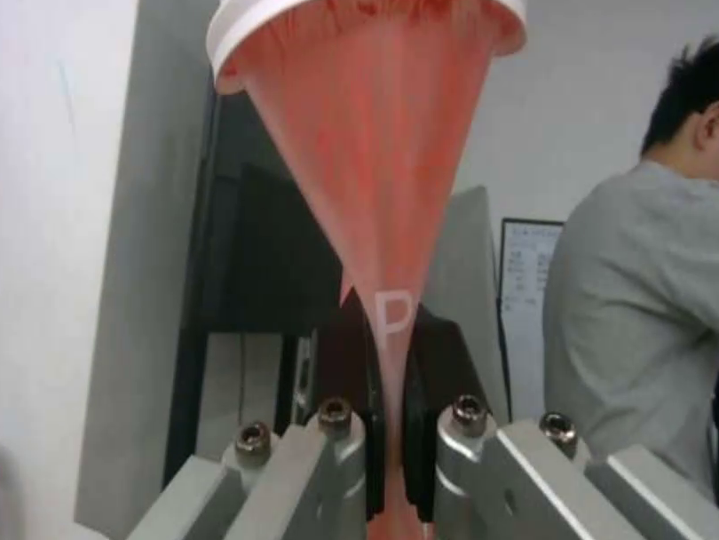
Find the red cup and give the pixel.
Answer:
[375, 157]

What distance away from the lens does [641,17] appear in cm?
262.6

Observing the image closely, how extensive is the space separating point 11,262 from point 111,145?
243 millimetres

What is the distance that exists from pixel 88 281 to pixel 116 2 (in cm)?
37.3

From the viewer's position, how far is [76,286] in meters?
0.70

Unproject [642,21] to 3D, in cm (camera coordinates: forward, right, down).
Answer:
(262.2, 168.2, -110.9)

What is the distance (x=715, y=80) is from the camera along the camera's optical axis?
924mm

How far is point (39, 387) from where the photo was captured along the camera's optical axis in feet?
2.32

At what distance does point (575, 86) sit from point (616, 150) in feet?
1.25

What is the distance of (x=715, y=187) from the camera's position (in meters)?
0.79

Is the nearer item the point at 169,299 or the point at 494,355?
the point at 169,299

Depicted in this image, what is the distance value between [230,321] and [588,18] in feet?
9.37

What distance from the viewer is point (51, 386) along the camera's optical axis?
70.2cm

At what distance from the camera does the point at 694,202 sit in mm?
776

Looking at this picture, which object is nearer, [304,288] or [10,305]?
[10,305]

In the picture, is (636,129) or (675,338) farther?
(636,129)

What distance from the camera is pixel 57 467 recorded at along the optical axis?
69.1 cm

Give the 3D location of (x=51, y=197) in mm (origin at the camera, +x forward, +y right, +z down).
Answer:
(730, -536, -94)
